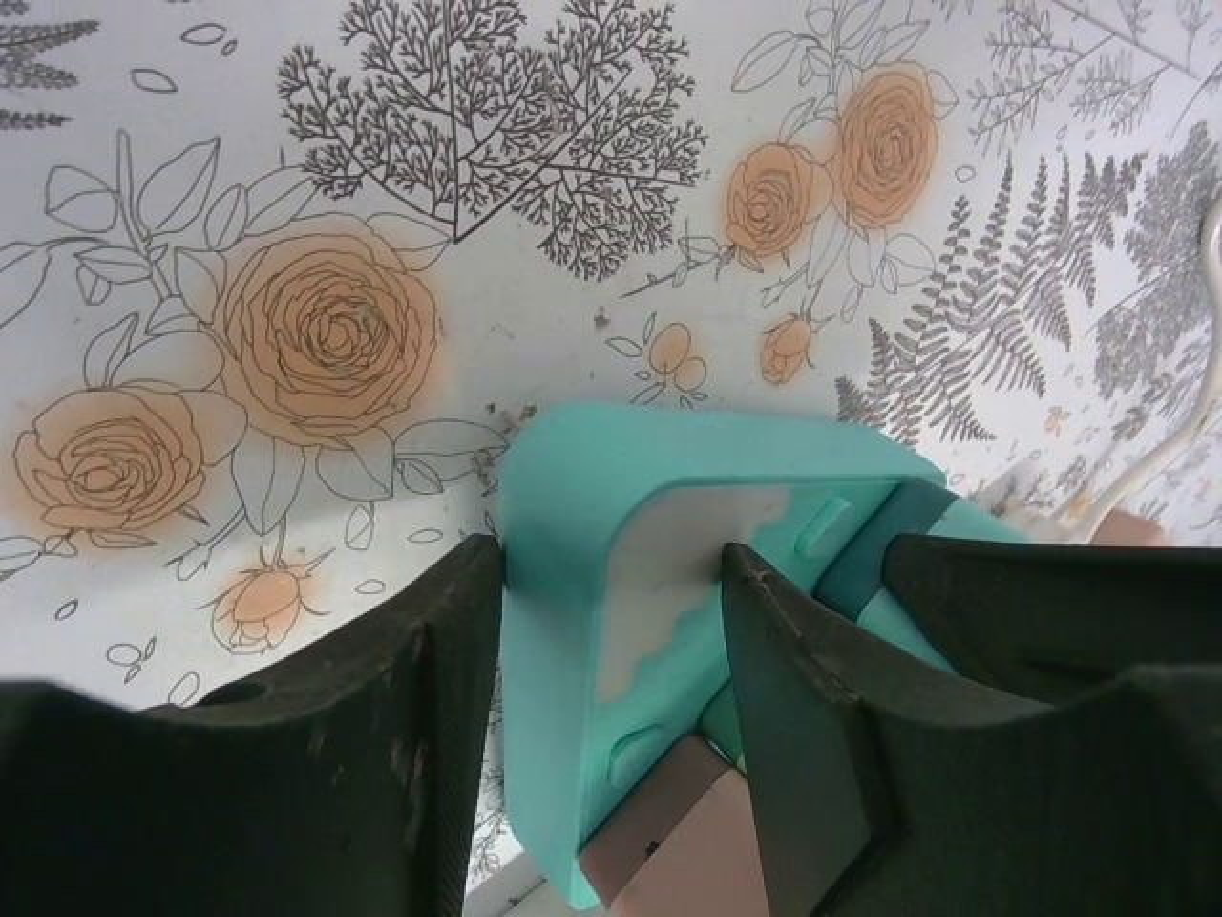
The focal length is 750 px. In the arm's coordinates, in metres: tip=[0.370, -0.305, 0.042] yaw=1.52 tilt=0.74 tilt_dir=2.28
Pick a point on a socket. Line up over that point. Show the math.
Socket: at (564, 516)
Where the gripper would land: (610, 554)
Offset right in the image ≈ -0.015 m
Offset up in the image ≈ 0.015 m
Image right, in the arm's axes = (cos(yaw), sin(yaw)) = (cos(1.52), sin(1.52)) = (0.051, 0.999)
Image up, in the arm's axes = (-sin(yaw), cos(yaw)) = (-0.999, 0.051)
Move = offset right * image right + offset up * image up = -0.015 * (0.051, 0.999) + 0.015 * (-0.999, 0.051) = (-0.016, -0.014) m
Goal = tip + move = (0.370, -0.305) + (-0.016, -0.014) = (0.354, -0.319) m
Length of the move = sqrt((-0.016)^2 + (-0.014)^2) = 0.021 m
Lined up already (within 0.02 m)? 0.021 >= 0.02, so no
